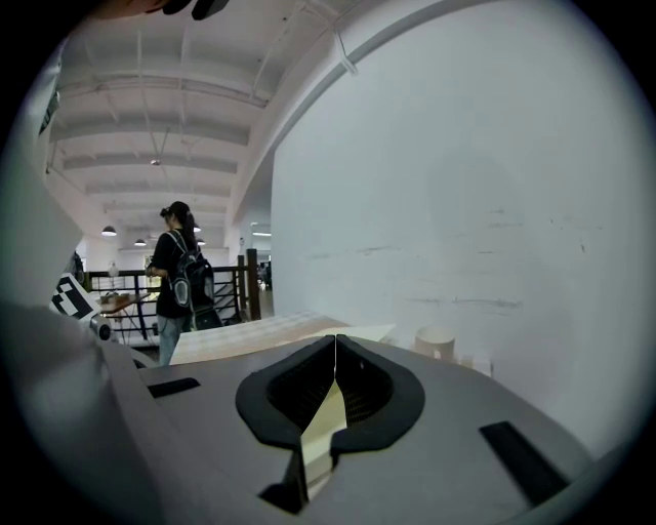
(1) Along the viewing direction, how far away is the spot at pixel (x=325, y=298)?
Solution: Around 70 centimetres
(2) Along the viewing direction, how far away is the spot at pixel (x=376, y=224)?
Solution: Around 48 centimetres
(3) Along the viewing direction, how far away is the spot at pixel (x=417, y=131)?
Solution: Around 35 centimetres
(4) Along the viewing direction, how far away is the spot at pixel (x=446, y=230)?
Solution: Around 32 centimetres
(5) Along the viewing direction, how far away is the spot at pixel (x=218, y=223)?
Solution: Around 489 centimetres
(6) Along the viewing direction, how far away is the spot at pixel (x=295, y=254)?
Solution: Around 92 centimetres
